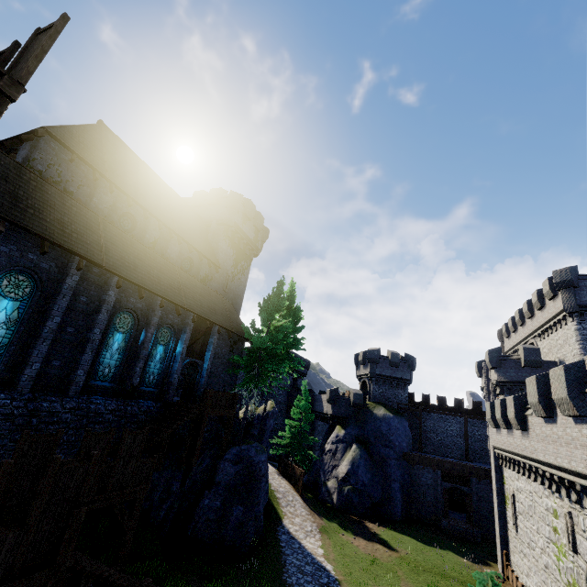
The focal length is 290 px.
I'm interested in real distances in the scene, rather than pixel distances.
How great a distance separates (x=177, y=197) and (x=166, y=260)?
9.50 meters

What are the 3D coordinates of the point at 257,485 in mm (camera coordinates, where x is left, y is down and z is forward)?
(2382, 12633, 19297)

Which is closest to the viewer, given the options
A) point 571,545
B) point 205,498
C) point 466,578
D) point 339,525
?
point 571,545

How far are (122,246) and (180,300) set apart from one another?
15.3 feet

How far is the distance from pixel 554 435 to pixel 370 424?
23.6 meters

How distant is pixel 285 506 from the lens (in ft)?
82.8

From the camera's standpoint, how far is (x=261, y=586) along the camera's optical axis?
50.6 feet

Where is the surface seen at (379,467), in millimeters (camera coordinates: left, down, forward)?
(-9099, 18441, 31141)

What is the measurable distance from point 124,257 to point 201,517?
52.1ft

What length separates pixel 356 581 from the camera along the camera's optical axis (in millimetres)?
17344

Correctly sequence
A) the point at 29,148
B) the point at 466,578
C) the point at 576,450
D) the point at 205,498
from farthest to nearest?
the point at 466,578, the point at 205,498, the point at 29,148, the point at 576,450

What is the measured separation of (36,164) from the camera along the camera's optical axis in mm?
14594

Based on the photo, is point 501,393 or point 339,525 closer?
point 339,525

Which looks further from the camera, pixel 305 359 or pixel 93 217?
pixel 305 359

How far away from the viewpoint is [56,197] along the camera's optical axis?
1376 centimetres

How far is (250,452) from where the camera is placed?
1925 cm

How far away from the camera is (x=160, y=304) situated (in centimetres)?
1742

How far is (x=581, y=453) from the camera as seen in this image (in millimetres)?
11000

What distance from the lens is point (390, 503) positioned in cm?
2895

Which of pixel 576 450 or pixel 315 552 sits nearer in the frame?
pixel 576 450

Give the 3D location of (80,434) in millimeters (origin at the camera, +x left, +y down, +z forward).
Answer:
(9542, 6300, 13133)

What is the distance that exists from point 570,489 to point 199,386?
2066cm

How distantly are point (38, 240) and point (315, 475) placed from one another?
35.5 metres
